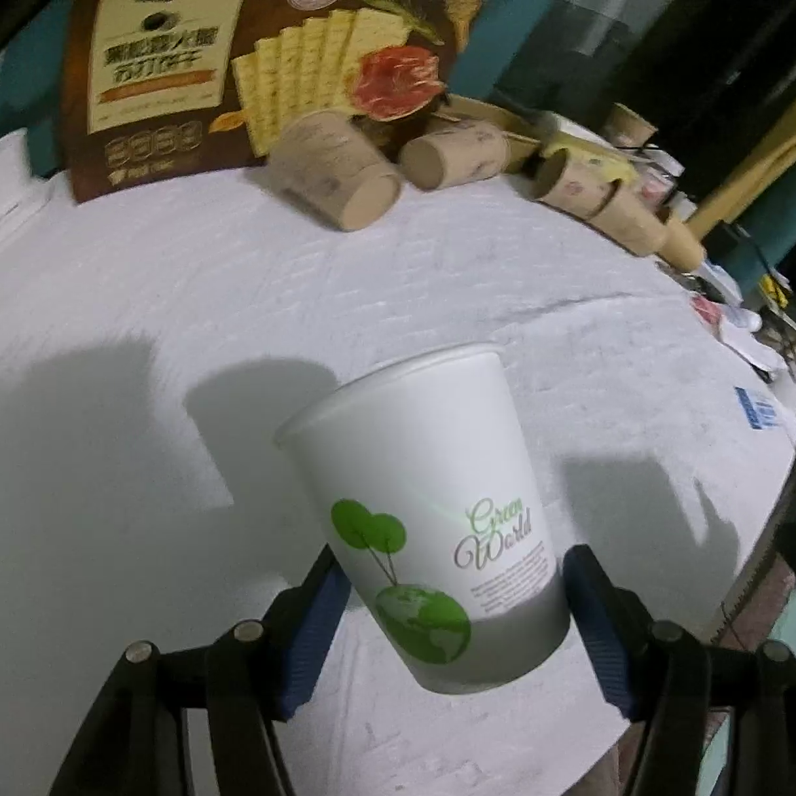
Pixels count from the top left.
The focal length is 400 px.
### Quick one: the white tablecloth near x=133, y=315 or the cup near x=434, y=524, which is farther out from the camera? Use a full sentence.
Of the cup near x=434, y=524 and the white tablecloth near x=133, y=315, the more distant from the viewpoint is the white tablecloth.

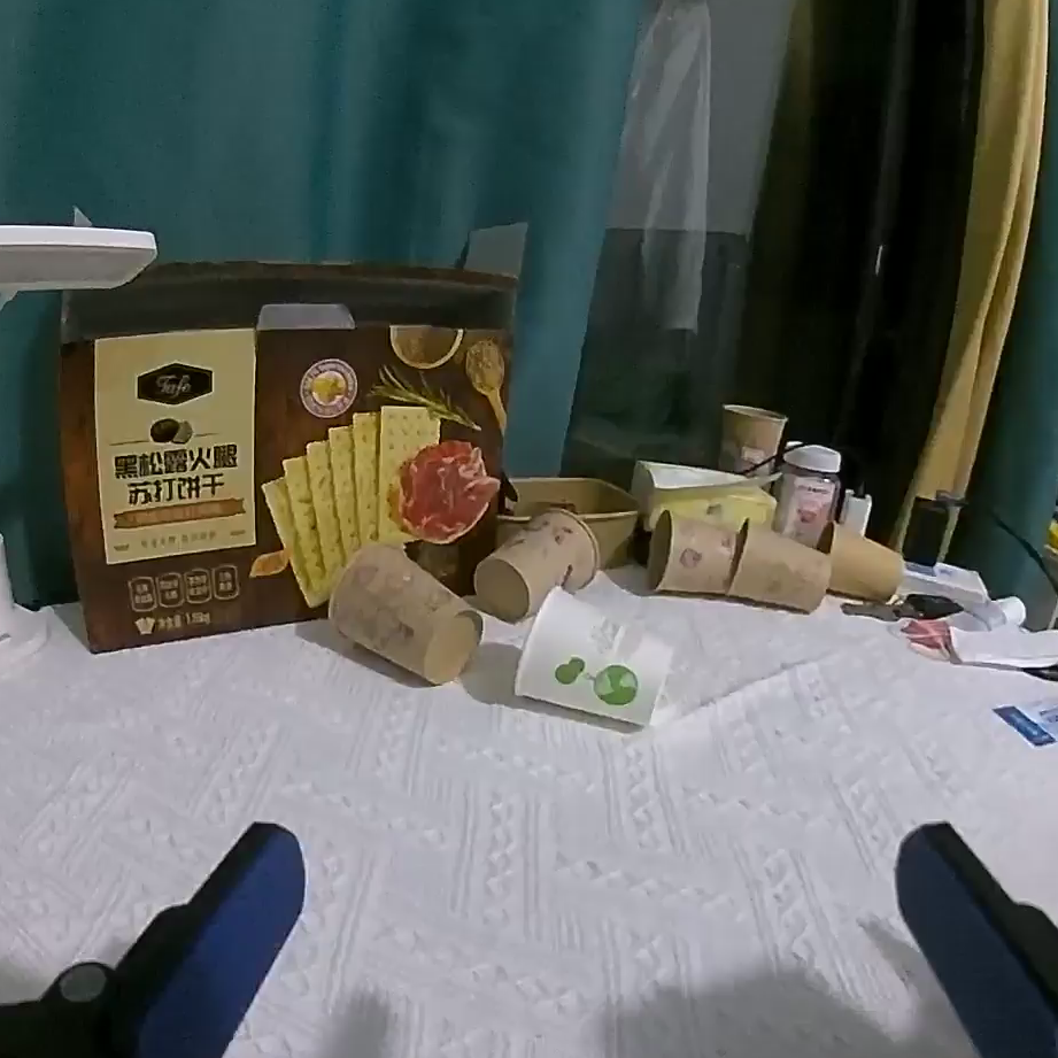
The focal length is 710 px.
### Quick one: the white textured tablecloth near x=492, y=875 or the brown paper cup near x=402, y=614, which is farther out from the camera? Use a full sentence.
Of the brown paper cup near x=402, y=614 and the white textured tablecloth near x=492, y=875, the more distant from the viewpoint is the brown paper cup.

